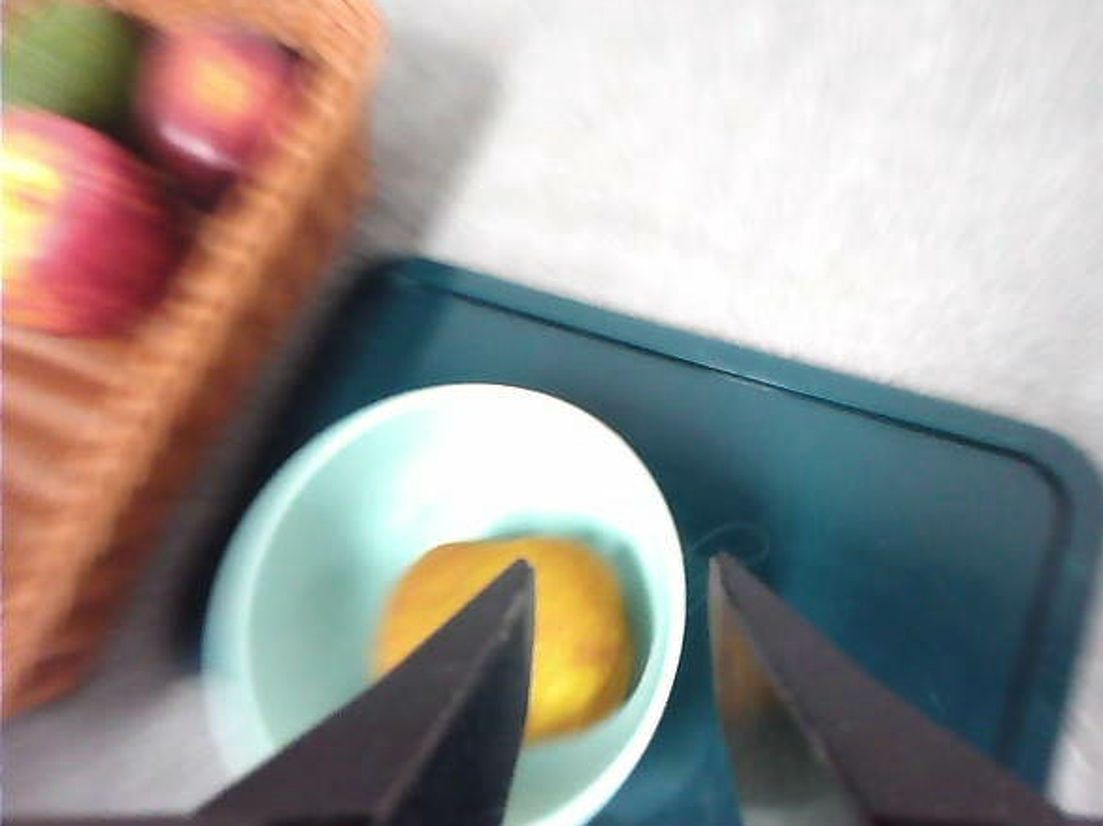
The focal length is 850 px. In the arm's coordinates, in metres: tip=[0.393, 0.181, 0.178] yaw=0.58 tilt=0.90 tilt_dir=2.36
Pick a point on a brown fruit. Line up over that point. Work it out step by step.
Brown fruit: pixel (579, 634)
Going straight down, the gripper lands at: (740, 718)
Gap right in the picture ≈ -0.035 m
Gap up in the picture ≈ 0.016 m
Picture right, in the arm's axes = (cos(yaw), sin(yaw)) = (cos(0.58), sin(0.58)) = (0.836, 0.548)
Picture up, in the arm's axes = (-sin(yaw), cos(yaw)) = (-0.548, 0.836)
Move = gap right · picture right + gap up · picture up = -0.035 · (0.836, 0.548) + 0.016 · (-0.548, 0.836) = (-0.038, -0.006) m
New position = tip + move = (0.393, 0.181) + (-0.038, -0.006) = (0.355, 0.175) m
Length of the move = √((-0.038)² + (-0.006)²) = 0.038 m
Lined up to begin with (within 0.02 m)? 0.038 ≥ 0.02, so no
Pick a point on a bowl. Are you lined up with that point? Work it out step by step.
Bowl: pixel (283, 553)
Going straight down, the gripper lands at: (740, 718)
Gap right in the picture ≈ -0.117 m
Gap up in the picture ≈ 0.038 m
Picture right, in the arm's axes = (cos(yaw), sin(yaw)) = (cos(0.58), sin(0.58)) = (0.836, 0.548)
Picture up, in the arm's axes = (-sin(yaw), cos(yaw)) = (-0.548, 0.836)
Move = gap right · picture right + gap up · picture up = -0.117 · (0.836, 0.548) + 0.038 · (-0.548, 0.836) = (-0.119, -0.032) m
New position = tip + move = (0.393, 0.181) + (-0.119, -0.032) = (0.274, 0.149) m
Length of the move = √((-0.119)² + (-0.032)²) = 0.123 m
Lined up (within 0.02 m)? 0.123 ≥ 0.02, so no
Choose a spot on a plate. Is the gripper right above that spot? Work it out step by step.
Plate: pixel (887, 496)
Going straight down, the gripper lands at: (740, 718)
Gap right in the picture ≈ 0.050 m
Gap up in the picture ≈ 0.062 m
Picture right, in the arm's axes = (cos(yaw), sin(yaw)) = (cos(0.58), sin(0.58)) = (0.836, 0.548)
Picture up, in the arm's axes = (-sin(yaw), cos(yaw)) = (-0.548, 0.836)
Move = gap right · picture right + gap up · picture up = 0.050 · (0.836, 0.548) + 0.062 · (-0.548, 0.836) = (0.008, 0.079) m
New position = tip + move = (0.393, 0.181) + (0.008, 0.079) = (0.401, 0.260) m
Length of the move = √(0.008² + 0.079²) = 0.079 m
Lined up (within 0.02 m)? 0.079 ≥ 0.02, so no
